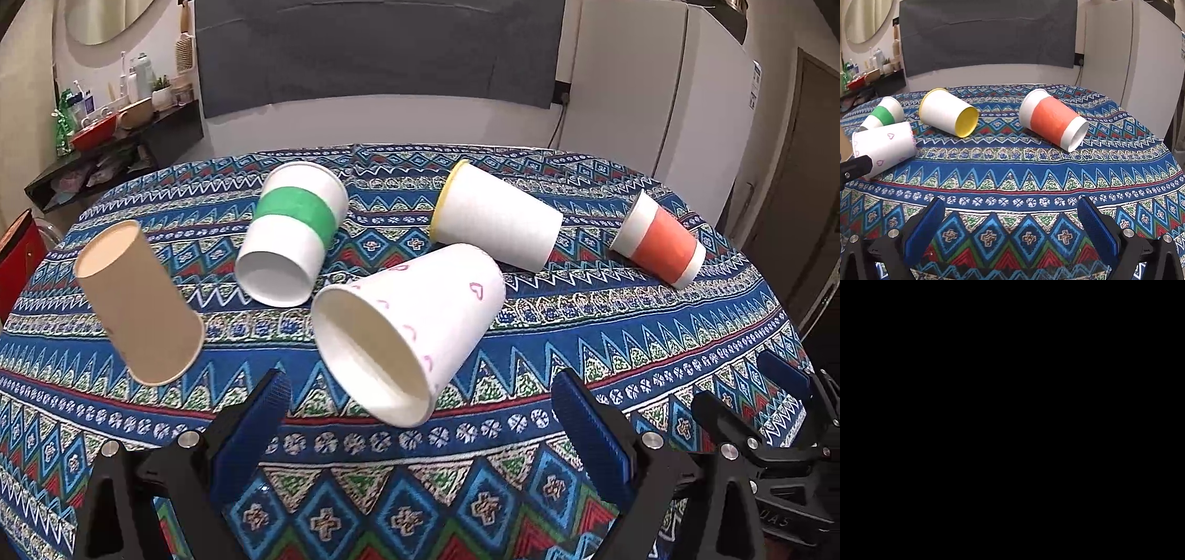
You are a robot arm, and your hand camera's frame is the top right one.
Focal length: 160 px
depth at the spot at pixel column 1019, row 196: 17 cm.
the white fridge near column 1134, row 64 depth (from camera): 49 cm.
camera range gap the dark cloth near column 987, row 27 over the orange-banded cup near column 1053, row 123: 59 cm.
excess range of the spot at pixel column 975, row 174 relative to the spot at pixel column 900, row 216: 6 cm.
